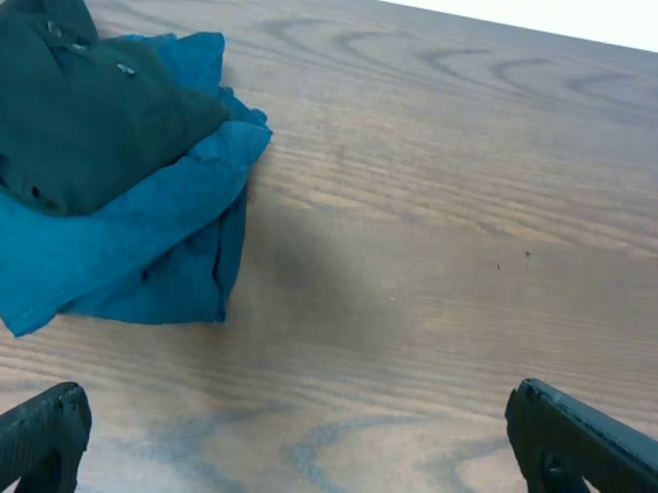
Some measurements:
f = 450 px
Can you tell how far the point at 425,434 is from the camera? 35.1 cm.
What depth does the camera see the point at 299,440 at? 33.1 cm.
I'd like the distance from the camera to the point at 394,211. 44.4 cm.
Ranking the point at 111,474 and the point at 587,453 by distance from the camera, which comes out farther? The point at 111,474.
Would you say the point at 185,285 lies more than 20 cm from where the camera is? Yep.
